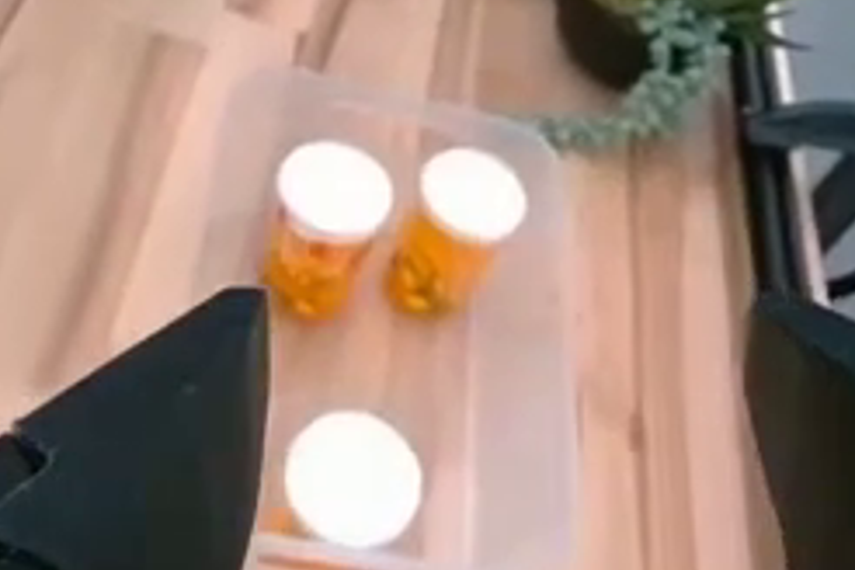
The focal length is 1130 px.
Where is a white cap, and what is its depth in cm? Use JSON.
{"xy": [349, 460], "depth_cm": 37.0}
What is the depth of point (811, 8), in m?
2.225
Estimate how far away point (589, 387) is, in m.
0.500
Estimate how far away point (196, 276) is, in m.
0.479
